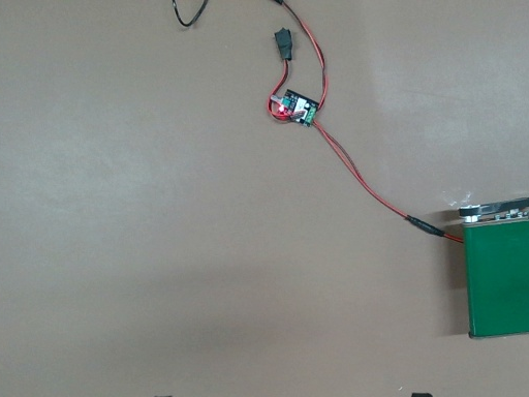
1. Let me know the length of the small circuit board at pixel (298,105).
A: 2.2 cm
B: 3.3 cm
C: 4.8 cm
C
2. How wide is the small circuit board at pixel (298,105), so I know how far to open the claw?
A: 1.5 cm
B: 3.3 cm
B
